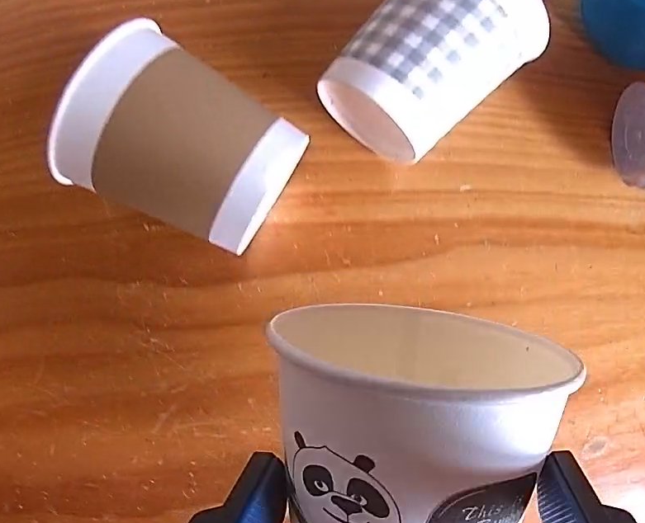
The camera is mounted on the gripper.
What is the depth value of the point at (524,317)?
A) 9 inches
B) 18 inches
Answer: A
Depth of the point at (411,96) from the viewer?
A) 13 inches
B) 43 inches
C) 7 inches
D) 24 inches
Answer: C
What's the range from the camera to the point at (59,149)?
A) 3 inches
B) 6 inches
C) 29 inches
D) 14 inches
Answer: B
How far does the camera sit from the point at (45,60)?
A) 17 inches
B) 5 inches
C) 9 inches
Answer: C
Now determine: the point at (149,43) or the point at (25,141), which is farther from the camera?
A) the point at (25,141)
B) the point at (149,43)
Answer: A
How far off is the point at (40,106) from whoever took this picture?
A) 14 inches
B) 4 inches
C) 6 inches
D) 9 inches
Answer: D
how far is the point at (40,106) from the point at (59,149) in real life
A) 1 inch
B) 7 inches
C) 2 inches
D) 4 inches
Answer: D
